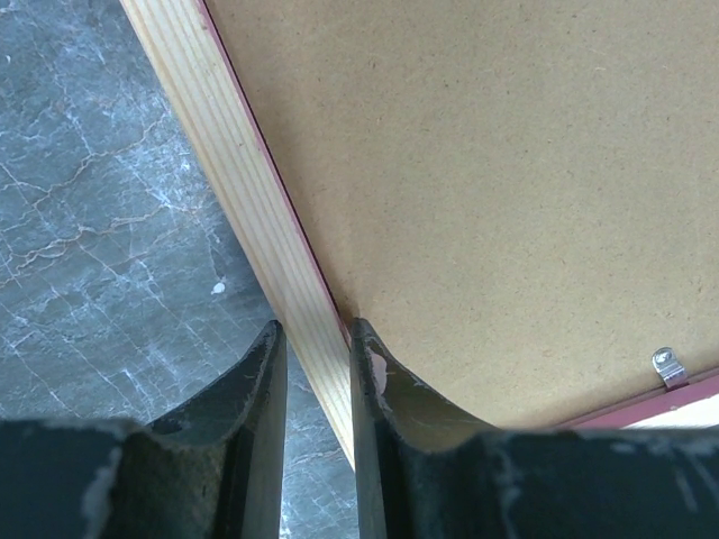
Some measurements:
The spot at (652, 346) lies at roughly 0.18 m from the camera.
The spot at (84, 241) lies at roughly 0.14 m from the camera.
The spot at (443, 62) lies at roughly 0.13 m from the camera.
